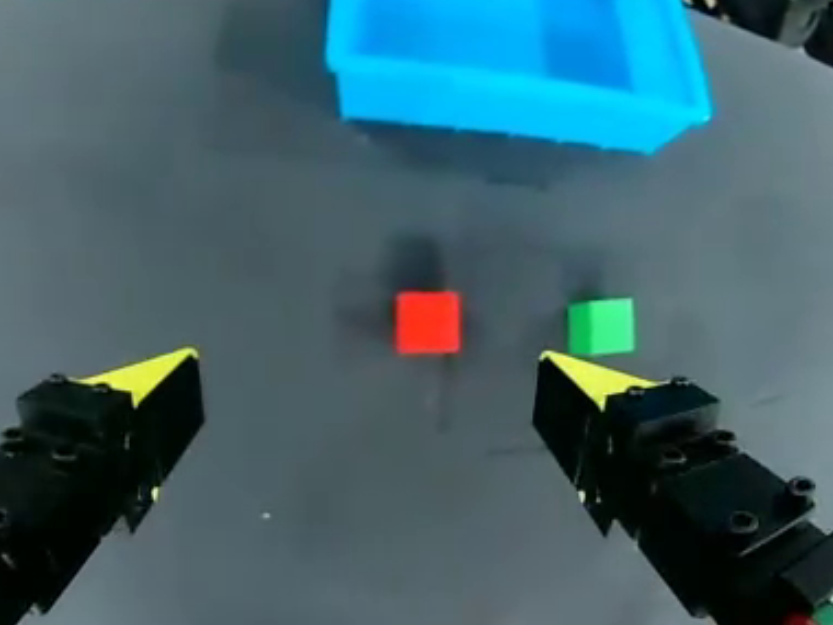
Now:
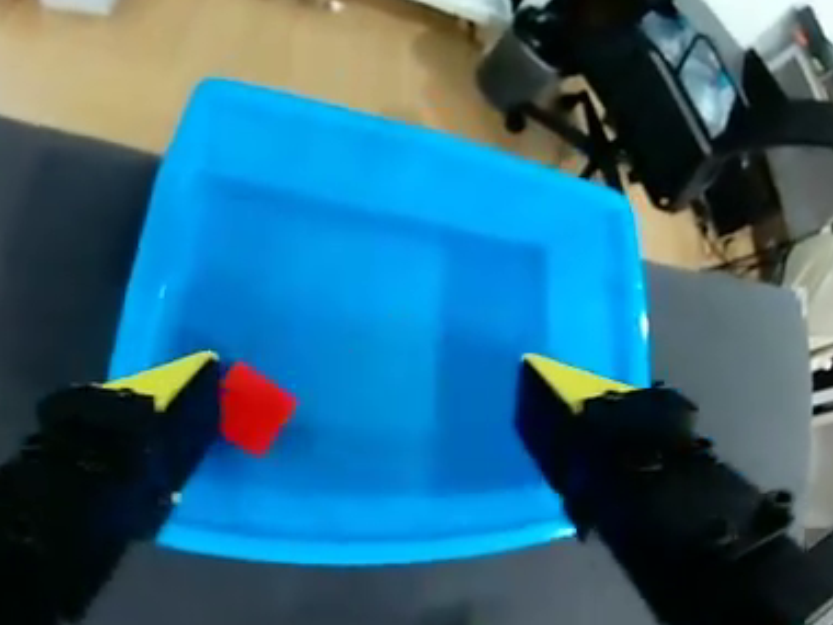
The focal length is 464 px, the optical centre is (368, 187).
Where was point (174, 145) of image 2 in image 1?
out of view
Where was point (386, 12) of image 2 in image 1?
out of view
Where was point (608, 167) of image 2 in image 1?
hidden
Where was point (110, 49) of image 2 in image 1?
out of view
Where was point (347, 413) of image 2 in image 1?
hidden
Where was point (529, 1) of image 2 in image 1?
out of view
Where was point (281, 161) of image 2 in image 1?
out of view
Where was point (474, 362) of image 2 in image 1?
[572, 61]
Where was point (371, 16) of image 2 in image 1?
out of view
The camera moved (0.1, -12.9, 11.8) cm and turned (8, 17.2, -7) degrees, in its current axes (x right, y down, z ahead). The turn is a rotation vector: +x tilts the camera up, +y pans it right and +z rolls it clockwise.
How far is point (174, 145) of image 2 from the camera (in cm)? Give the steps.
Same point in image 1: out of view, so can't triangulate
Estimated depth ≈ 15.6 cm
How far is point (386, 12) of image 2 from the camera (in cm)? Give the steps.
Same point in image 1: out of view, so can't triangulate
Estimated depth ≈ 139.7 cm
